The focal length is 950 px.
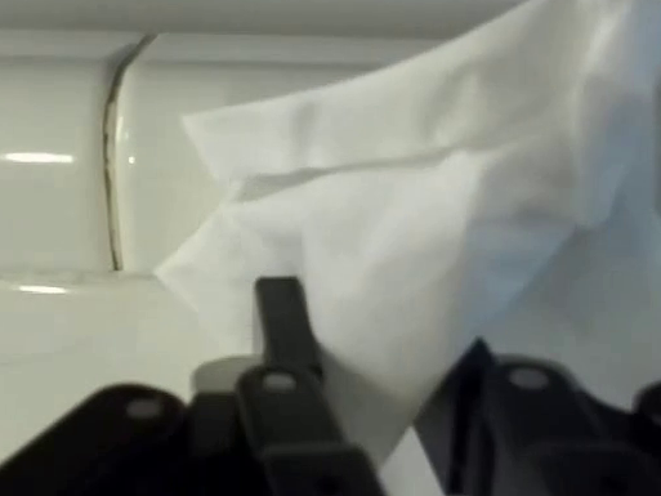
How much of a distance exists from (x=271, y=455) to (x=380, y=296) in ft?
0.17

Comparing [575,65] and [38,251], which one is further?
[38,251]

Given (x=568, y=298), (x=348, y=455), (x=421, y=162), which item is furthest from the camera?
(x=568, y=298)

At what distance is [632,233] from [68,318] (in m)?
0.11

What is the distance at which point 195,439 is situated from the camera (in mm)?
122

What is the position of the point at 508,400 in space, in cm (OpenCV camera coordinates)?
(2.3, 2.0, 12.8)

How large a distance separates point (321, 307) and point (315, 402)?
0.03 meters

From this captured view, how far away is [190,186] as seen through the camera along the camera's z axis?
183 mm

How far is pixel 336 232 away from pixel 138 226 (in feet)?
0.16

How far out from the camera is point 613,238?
176 mm

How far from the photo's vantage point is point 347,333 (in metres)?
0.15

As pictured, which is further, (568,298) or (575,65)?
(568,298)

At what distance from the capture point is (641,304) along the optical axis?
0.18 metres

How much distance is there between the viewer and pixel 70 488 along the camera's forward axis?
4.00 inches

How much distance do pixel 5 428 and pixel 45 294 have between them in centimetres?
4.0

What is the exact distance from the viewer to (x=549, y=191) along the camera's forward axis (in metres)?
0.15

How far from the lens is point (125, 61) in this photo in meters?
0.18

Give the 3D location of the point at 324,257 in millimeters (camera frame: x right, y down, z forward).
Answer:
(-1, 2, 161)

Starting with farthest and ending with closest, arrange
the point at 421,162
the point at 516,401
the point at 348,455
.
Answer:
the point at 421,162 → the point at 516,401 → the point at 348,455

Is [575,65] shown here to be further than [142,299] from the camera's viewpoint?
No

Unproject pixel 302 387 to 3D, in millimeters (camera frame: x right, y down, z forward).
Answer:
(-4, 19, 128)

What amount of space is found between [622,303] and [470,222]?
0.151 feet

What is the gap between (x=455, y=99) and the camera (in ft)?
0.53
